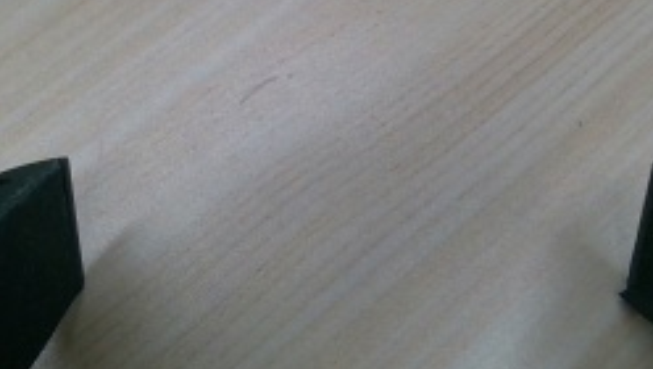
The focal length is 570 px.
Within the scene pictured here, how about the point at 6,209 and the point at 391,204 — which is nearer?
the point at 6,209

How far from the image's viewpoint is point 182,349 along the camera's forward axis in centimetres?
9.5

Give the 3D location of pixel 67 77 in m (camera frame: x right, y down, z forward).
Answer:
(-0.053, -0.022, 0.114)

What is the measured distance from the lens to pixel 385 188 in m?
0.11

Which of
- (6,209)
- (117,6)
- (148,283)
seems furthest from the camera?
(117,6)

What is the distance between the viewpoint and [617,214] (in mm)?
107

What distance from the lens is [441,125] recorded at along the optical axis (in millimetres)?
113

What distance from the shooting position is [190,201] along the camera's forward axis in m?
0.10

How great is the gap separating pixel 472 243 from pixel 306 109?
40 millimetres

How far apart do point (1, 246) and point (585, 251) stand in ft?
0.30

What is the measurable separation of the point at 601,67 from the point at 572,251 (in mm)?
42

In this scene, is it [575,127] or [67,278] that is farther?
[575,127]

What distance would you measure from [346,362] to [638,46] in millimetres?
90

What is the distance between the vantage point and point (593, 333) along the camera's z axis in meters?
0.10

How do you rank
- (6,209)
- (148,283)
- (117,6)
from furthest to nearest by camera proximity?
(117,6), (148,283), (6,209)

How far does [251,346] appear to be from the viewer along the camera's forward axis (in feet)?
0.31

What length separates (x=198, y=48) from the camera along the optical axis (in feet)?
0.39

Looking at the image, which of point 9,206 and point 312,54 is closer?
point 9,206

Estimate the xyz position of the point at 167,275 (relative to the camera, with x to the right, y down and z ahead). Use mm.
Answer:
(-28, 16, 99)

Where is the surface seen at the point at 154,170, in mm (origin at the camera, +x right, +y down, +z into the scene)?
(-33, -3, 107)

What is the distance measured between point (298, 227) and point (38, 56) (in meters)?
0.07

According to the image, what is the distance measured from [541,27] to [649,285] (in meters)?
0.06

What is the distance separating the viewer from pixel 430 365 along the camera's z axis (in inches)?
3.76
